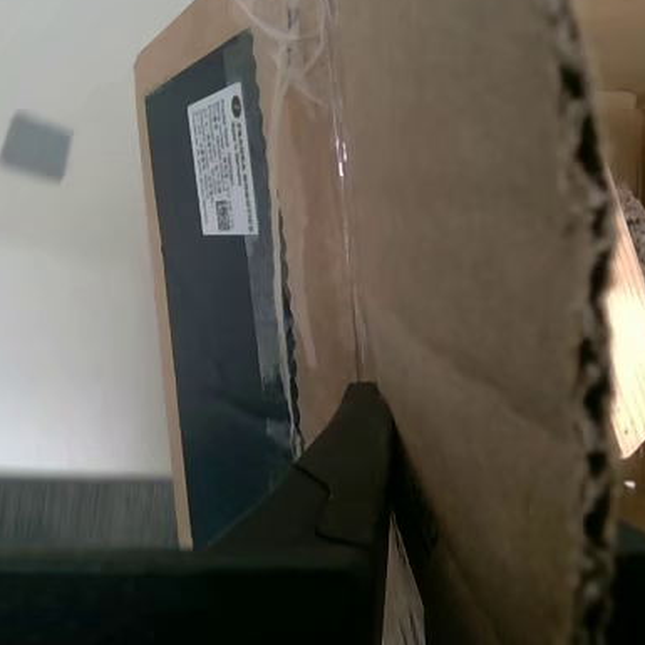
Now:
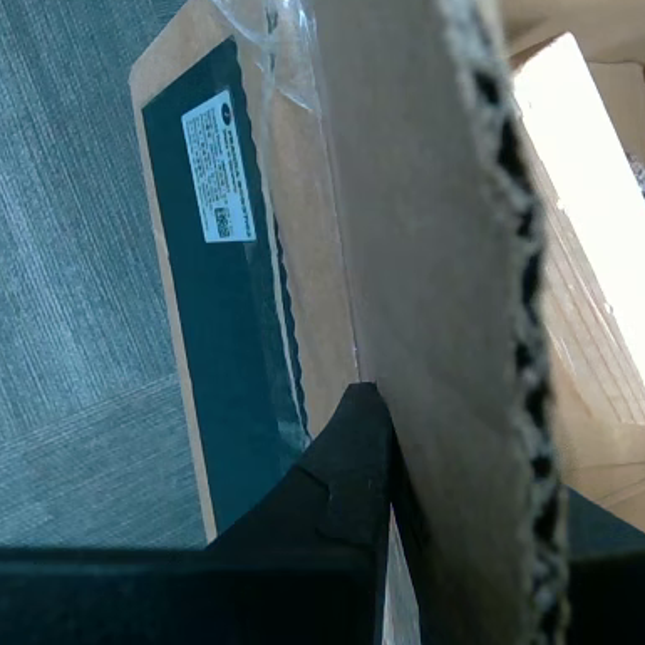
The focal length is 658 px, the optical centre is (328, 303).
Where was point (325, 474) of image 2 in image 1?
on the gripper
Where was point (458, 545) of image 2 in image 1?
on the gripper
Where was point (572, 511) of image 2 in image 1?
on the gripper
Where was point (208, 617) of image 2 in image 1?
on the gripper
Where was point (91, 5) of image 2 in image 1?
out of view
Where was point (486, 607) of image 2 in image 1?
on the gripper
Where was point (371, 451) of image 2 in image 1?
on the gripper
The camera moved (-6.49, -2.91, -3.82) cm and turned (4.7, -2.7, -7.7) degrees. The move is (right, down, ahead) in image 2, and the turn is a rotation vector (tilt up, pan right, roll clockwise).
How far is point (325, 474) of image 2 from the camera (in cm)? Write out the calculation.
Match in image 1: it moves with the camera, so can't triangulate
Depth by eye ≈ 7.1 cm
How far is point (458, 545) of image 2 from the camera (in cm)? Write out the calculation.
Match in image 1: it moves with the camera, so can't triangulate
Depth by eye ≈ 6.9 cm
